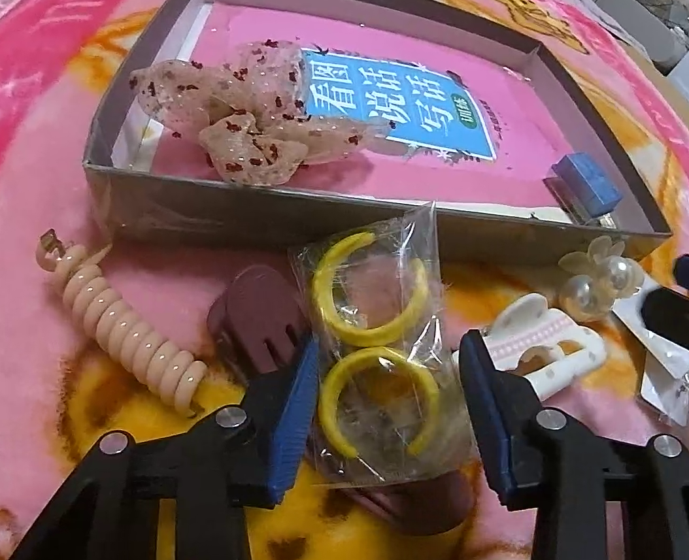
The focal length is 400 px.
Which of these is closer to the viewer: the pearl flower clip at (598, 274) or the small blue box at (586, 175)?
the pearl flower clip

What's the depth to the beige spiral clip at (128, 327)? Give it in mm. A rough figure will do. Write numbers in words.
one hundred eight millimetres

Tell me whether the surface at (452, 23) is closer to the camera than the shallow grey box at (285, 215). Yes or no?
no

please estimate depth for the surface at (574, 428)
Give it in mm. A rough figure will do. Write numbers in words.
seventy millimetres

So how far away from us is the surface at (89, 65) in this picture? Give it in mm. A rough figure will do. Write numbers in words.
one hundred seventy-eight millimetres

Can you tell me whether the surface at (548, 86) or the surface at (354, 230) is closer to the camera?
the surface at (354, 230)

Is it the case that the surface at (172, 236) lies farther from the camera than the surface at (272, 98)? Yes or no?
no

